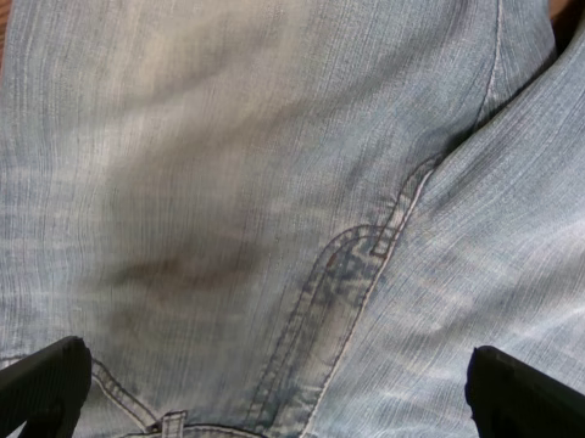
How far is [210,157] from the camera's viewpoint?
0.205 meters

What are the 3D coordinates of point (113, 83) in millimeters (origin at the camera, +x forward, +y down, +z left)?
(195, -68, 90)

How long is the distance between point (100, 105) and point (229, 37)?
74 mm

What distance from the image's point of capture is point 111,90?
7.71 inches

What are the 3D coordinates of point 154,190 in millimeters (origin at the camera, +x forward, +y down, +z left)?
(208, -15, 73)

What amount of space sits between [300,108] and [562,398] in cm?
16.3

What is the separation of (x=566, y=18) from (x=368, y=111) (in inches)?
4.29

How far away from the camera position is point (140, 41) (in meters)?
0.193

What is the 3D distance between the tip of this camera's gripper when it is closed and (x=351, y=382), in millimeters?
141

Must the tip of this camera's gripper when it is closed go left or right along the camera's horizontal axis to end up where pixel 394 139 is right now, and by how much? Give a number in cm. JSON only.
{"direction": "right", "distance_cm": 5.5}

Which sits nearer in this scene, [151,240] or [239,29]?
[239,29]

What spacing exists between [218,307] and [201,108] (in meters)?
0.107

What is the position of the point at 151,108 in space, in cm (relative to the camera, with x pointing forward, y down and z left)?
(20.0, -5.6, 7.2)

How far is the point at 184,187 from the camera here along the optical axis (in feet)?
0.682

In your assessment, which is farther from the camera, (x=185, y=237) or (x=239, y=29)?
(x=185, y=237)

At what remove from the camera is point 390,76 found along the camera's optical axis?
0.195 meters

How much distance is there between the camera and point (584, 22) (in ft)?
0.633

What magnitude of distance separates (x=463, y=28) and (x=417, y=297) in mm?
136

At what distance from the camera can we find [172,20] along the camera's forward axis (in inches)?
7.53

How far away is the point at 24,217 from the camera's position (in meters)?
0.205

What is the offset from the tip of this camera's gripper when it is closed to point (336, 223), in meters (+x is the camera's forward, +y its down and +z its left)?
(0.114, -0.032, -0.027)

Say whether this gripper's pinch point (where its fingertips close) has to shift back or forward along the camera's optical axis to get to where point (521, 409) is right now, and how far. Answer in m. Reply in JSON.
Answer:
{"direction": "back", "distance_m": 0.018}

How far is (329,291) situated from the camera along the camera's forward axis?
21.3 centimetres

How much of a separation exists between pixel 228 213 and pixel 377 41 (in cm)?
11.4
